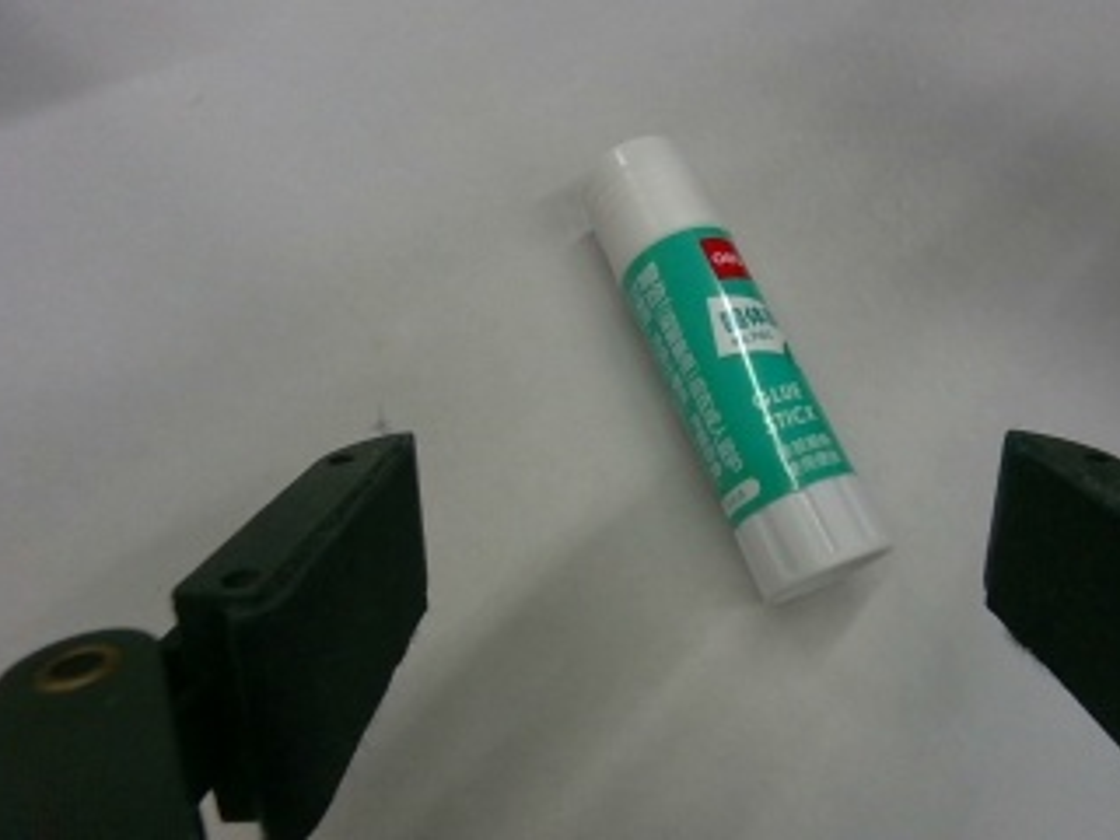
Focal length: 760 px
* **width (the glue stick):** 0.024 m.
